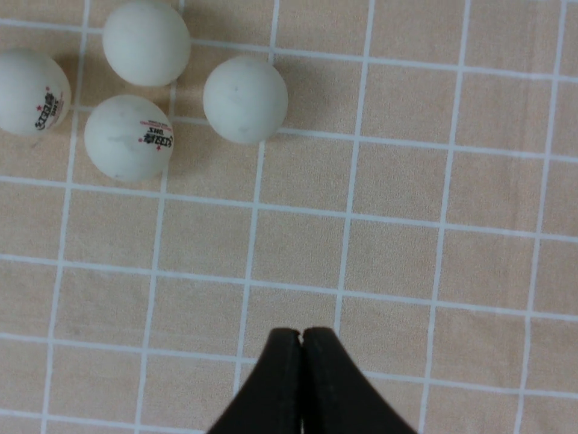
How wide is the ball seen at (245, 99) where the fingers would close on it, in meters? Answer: 0.04 m
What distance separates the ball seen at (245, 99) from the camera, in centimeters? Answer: 24 cm
